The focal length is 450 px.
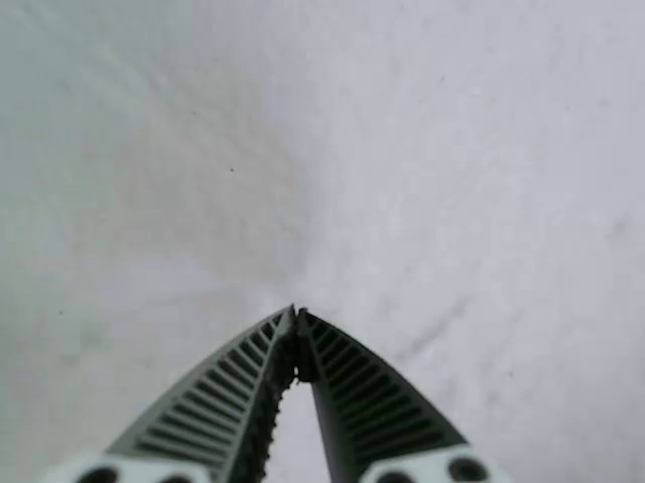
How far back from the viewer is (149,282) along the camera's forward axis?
0.132m

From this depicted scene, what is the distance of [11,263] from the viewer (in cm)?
12.8

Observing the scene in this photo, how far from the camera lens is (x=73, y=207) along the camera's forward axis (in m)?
0.128

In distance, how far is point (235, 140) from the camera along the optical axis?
0.422 feet

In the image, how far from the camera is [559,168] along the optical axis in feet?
0.449

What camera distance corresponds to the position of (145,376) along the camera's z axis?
13.5 centimetres

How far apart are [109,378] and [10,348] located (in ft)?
0.095

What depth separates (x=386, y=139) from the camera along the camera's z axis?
0.432 ft

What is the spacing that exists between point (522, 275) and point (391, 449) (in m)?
0.081

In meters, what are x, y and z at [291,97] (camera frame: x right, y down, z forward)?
(-0.009, -0.041, 0.128)

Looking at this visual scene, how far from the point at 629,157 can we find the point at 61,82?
165mm

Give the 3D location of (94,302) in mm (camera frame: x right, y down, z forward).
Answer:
(-66, 17, 131)

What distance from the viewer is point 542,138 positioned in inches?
5.33

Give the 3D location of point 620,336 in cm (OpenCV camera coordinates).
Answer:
(9.5, 3.0, 14.6)

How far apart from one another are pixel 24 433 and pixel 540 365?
0.159m

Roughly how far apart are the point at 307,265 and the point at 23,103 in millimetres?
89

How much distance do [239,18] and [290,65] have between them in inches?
0.72

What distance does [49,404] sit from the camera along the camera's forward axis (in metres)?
0.134
